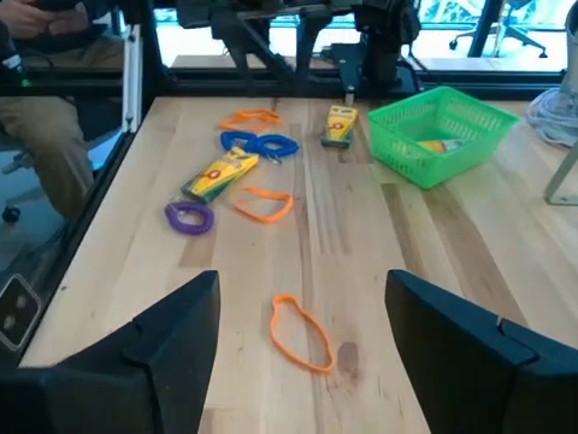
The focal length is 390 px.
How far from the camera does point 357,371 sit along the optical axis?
29.1 cm

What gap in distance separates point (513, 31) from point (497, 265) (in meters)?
3.352

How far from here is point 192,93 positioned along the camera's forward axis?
61.5 cm

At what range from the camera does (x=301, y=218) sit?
413mm

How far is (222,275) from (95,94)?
0.445 meters

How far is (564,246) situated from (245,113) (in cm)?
42.1

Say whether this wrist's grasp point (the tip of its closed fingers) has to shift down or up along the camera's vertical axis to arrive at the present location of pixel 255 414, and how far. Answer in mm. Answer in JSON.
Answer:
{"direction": "down", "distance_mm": 117}

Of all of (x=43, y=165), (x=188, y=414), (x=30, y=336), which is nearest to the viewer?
(x=188, y=414)

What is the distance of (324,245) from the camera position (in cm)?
38.6

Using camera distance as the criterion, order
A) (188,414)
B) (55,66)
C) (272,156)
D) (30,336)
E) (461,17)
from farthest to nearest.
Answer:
(461,17)
(55,66)
(272,156)
(30,336)
(188,414)

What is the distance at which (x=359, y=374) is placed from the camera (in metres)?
0.290

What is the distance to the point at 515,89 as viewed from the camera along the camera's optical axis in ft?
2.074

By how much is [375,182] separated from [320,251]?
13.2 centimetres

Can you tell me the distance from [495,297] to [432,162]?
0.153 metres

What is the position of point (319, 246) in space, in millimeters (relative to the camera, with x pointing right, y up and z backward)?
(30, -29, -384)

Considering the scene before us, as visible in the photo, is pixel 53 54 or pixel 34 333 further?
pixel 53 54

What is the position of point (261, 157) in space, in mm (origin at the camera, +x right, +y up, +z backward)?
(-35, 76, -495)

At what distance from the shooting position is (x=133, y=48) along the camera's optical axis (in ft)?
1.773

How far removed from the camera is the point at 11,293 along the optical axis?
274 mm

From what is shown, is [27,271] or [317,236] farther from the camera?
[317,236]

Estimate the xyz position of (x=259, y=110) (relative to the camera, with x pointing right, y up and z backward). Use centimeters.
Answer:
(-4.4, 15.9, -58.0)

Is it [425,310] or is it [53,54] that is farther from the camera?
[53,54]

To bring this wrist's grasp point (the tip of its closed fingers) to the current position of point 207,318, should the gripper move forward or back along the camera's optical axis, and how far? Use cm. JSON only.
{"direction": "back", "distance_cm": 2.2}

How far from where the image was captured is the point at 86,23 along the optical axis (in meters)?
1.137

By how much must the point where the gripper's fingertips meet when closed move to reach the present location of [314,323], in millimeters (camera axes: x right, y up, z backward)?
(15, -68, -209)

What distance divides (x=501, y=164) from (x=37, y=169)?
113.2cm

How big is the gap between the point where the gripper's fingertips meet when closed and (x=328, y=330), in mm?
220
